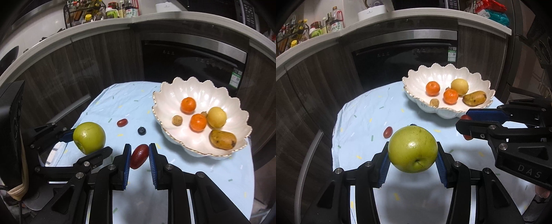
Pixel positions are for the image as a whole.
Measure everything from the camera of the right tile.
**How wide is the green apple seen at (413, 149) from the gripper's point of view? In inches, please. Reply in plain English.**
From the image, the width of the green apple seen at (413, 149) is estimated at 1.7 inches.

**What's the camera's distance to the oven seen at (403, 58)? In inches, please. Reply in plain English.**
The distance from the camera to the oven seen at (403, 58) is 19.5 inches.

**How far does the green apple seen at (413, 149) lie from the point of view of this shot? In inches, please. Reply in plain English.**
The green apple seen at (413, 149) lies at roughly 3.2 inches from the camera.

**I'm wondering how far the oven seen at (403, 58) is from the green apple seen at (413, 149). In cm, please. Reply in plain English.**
The distance separating the green apple seen at (413, 149) and the oven seen at (403, 58) is roughly 53.5 centimetres.

